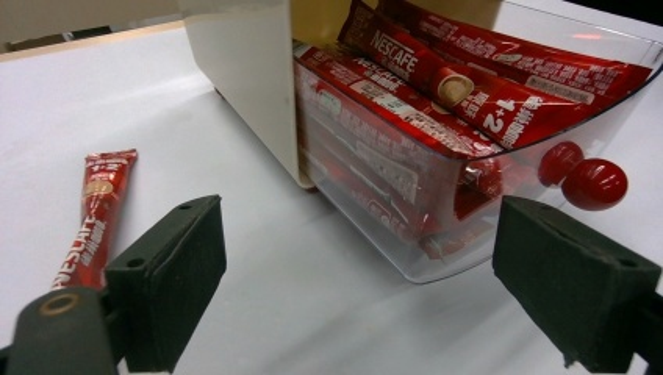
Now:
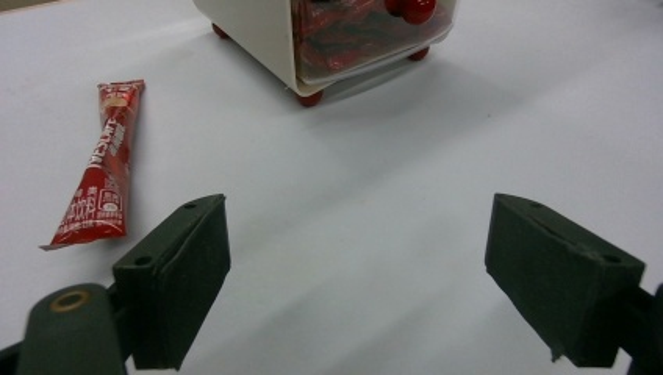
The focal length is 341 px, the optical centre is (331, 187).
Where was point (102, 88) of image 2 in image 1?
[89, 164]
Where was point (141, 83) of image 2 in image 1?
[133, 154]
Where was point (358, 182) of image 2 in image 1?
[365, 296]
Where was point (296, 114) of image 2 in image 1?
[296, 199]
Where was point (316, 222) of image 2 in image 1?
[315, 354]
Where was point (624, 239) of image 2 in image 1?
out of view
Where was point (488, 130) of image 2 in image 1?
hidden
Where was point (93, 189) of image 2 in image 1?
hidden
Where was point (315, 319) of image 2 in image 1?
out of view
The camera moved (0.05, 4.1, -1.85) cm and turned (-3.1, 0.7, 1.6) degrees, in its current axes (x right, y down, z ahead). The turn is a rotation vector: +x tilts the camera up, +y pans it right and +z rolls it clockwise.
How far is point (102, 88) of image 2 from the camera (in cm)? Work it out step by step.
Same point in image 1: (89, 164)
Lens distortion: small
Corrected for the turn = (89, 164) rotated by (3.1, -0.7, -1.6) degrees = (81, 152)
Parallax in y = 152 - 88 = 64 px
Pixels from centre = 152 - 187 = -35 px
Depth = (focal length × move down - pixels from centre × move ahead) / parallax = (341 × 4.1 - (-35) × (-1.85)) / 64 = (1398.1 - 64.75) / 64 = 1333.35 / 64 = 20.8 cm
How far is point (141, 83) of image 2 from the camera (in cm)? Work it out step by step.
Same point in image 1: (133, 154)
Lens distortion: small
Corrected for the turn = (133, 154) rotated by (3.1, -0.7, -1.6) degrees = (125, 141)
Parallax in y = 141 - 83 = 58 px
Pixels from centre = 141 - 187 = -46 px
Depth = (focal length × move down - pixels from centre × move ahead) / parallax = (341 × 4.1 - (-46) × (-1.85)) / 58 = (1398.1 - 85.1) / 58 = 1313 / 58 = 22.6 cm
